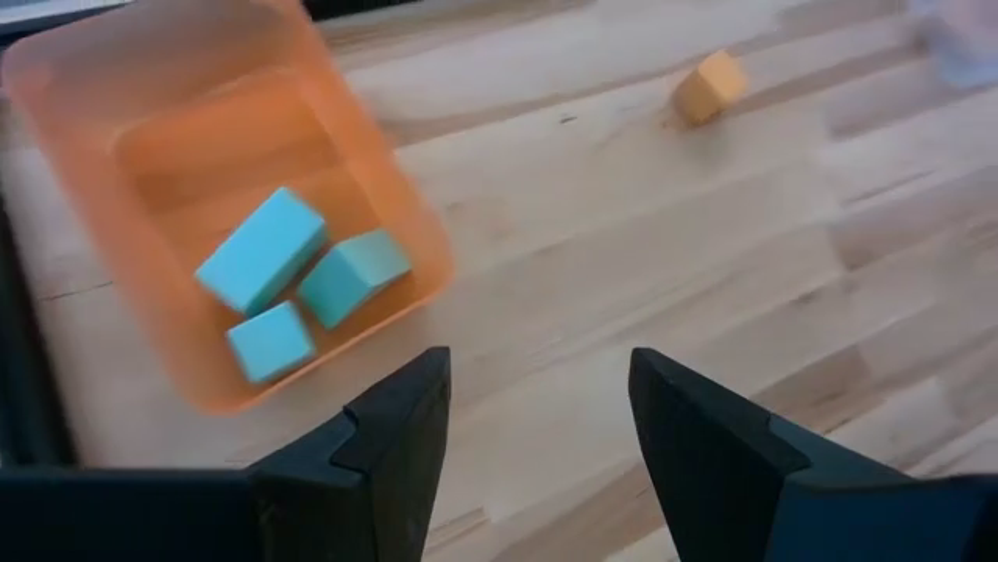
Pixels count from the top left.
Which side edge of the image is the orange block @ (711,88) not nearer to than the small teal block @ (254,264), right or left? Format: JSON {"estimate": "left"}
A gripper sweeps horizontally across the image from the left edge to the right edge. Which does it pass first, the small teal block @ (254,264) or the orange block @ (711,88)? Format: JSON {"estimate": "the small teal block"}
